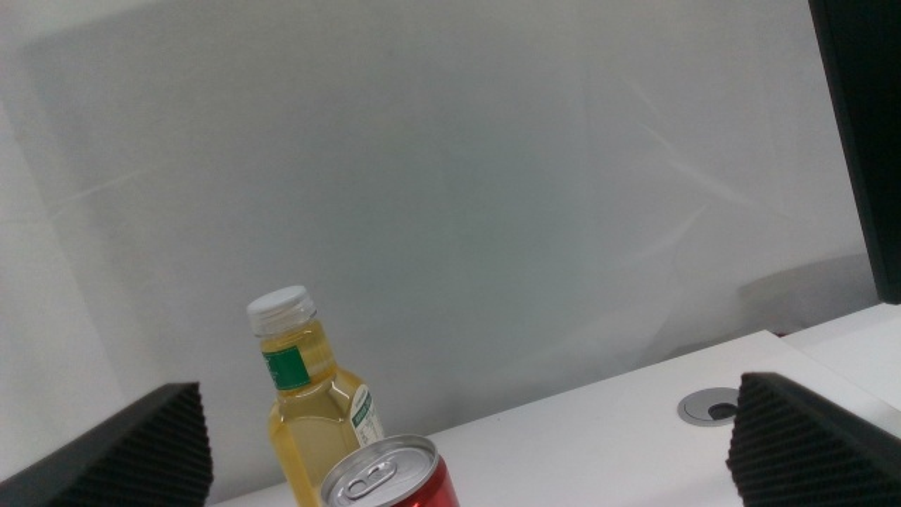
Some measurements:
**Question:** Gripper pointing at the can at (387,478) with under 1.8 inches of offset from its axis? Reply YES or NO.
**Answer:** NO.

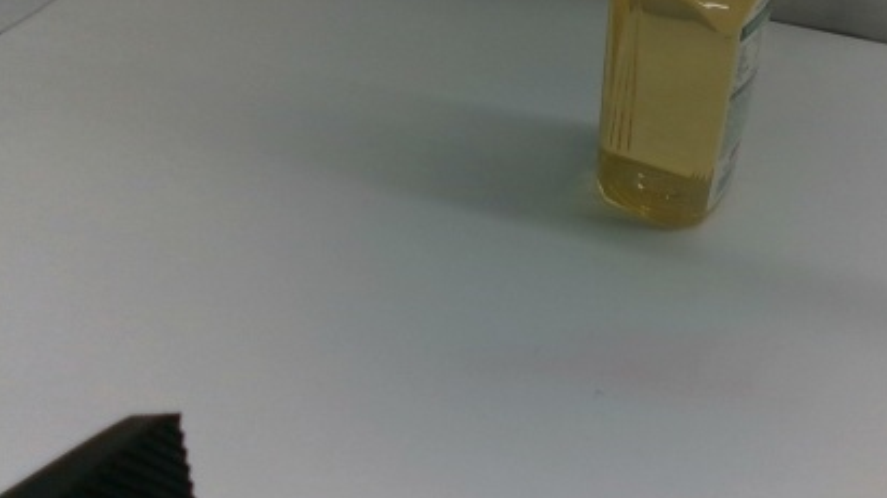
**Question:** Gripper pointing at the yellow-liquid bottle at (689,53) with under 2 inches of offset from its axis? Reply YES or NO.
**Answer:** YES.

